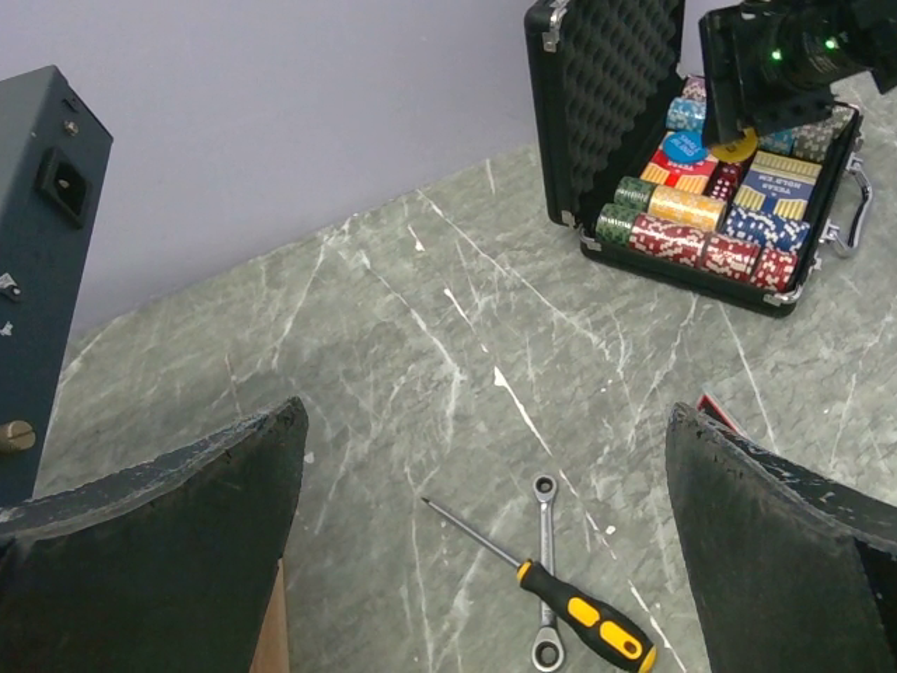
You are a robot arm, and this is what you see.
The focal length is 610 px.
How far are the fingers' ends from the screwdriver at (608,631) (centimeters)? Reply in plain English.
About 29.7 centimeters straight-line.
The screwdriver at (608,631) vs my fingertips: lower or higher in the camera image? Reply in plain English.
In the camera image, the screwdriver at (608,631) appears lower than the fingertips.
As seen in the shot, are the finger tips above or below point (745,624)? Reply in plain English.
The finger tips appear above point (745,624) in the shot.
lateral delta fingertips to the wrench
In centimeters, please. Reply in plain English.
Just about 3.1 centimeters to the right.
